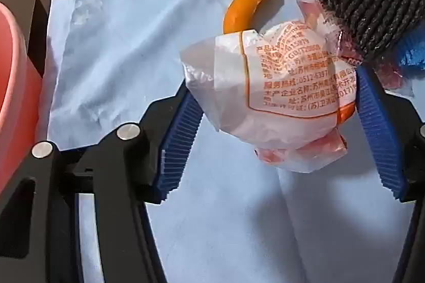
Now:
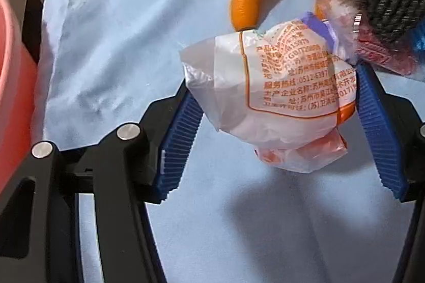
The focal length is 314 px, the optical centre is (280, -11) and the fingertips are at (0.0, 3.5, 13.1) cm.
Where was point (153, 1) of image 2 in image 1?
[151, 18]
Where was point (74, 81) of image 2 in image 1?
[76, 93]
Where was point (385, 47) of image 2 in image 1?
[369, 63]
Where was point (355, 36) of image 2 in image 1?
[339, 52]
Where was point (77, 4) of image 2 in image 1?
[79, 21]
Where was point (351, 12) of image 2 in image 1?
[335, 30]
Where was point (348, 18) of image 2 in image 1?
[332, 35]
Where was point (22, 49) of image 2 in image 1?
[28, 63]
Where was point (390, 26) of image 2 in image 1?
[371, 43]
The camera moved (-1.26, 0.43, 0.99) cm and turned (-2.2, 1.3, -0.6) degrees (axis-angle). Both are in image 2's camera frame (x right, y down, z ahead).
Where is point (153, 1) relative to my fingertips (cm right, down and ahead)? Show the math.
In image 1: (151, 18)
Lens distortion: too large to triangulate
Depth ≈ 23.0 cm
Right of the camera ≈ -9.9 cm
Down from the camera ≈ 0.9 cm
From the fingertips = (right, down, depth) - fingertips = (-9.9, 0.9, 23.0) - (0.0, 3.5, 13.1) = (-9.9, -2.6, 9.9) cm
Between the fingers? no
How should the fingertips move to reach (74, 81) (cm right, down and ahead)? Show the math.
In image 1: (76, 93)
Lens distortion: too large to triangulate
Depth ≈ 16.2 cm
Right of the camera ≈ -13.1 cm
Down from the camera ≈ 5.9 cm
From the fingertips = (right, down, depth) - fingertips = (-13.1, 5.9, 16.2) - (0.0, 3.5, 13.1) = (-13.1, 2.4, 3.1) cm
Between the fingers? no
